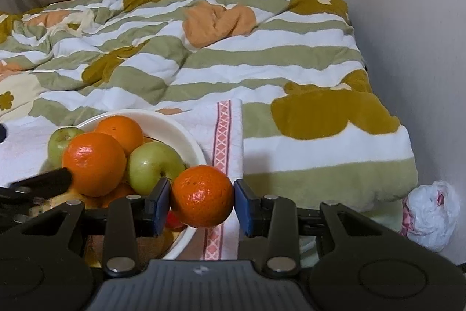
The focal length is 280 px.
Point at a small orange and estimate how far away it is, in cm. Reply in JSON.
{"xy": [201, 196], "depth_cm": 12.5}
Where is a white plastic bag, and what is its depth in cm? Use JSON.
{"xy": [423, 211], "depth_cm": 41.0}
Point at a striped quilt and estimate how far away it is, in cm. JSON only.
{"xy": [272, 44], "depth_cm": 68.9}
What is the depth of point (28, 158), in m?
0.332
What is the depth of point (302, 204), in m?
0.374
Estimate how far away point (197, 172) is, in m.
0.136
